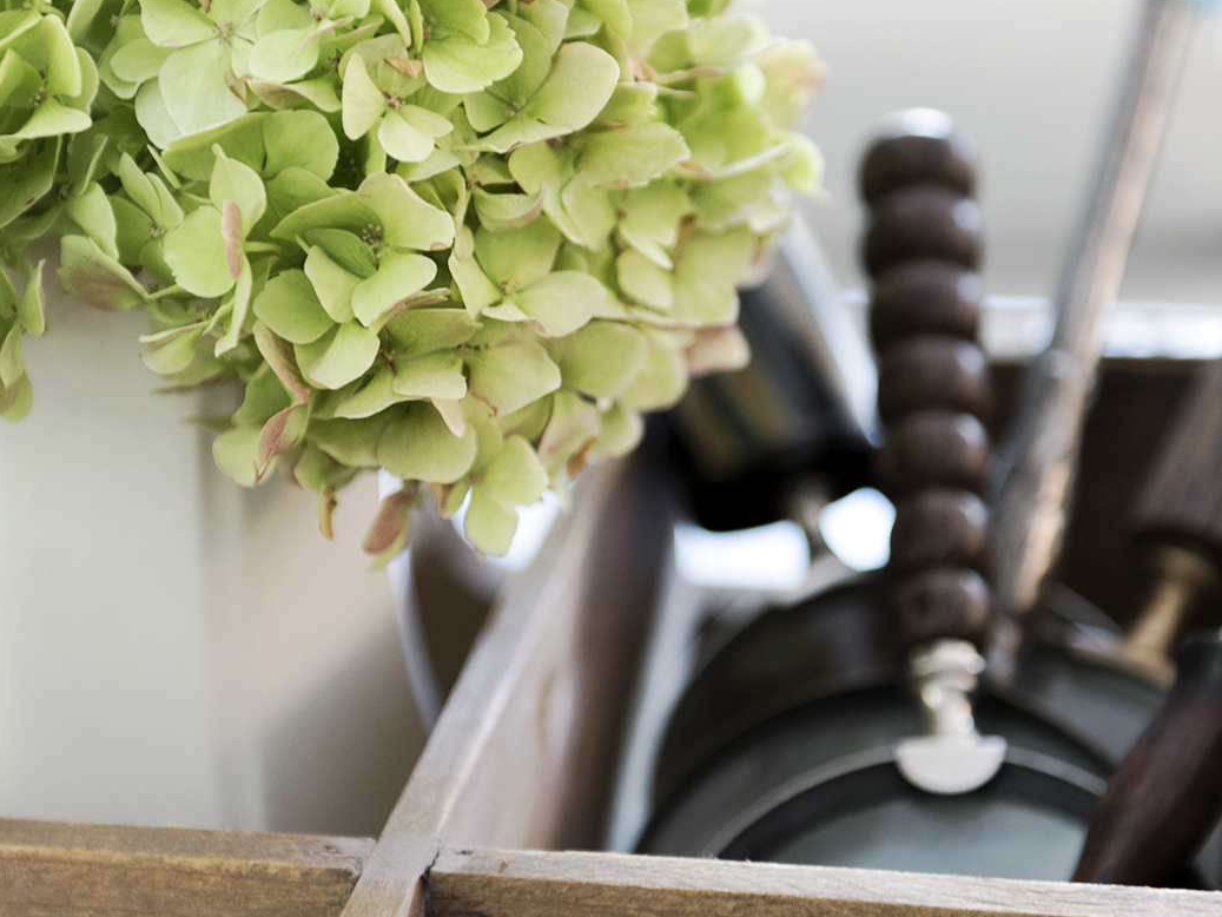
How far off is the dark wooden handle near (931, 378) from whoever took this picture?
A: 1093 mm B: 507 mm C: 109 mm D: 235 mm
B
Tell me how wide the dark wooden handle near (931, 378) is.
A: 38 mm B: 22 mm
B
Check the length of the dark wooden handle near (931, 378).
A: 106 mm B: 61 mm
A
